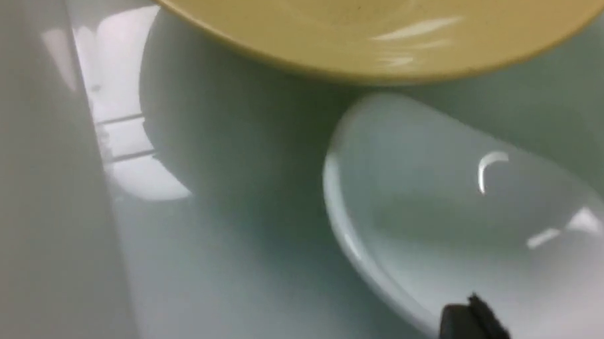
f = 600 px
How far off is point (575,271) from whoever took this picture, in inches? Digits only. 9.7
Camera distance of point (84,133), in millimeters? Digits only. 286
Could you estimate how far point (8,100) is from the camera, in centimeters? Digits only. 29.3
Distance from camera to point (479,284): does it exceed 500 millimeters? No
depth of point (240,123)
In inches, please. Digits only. 11.5
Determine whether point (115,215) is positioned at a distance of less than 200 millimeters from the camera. No
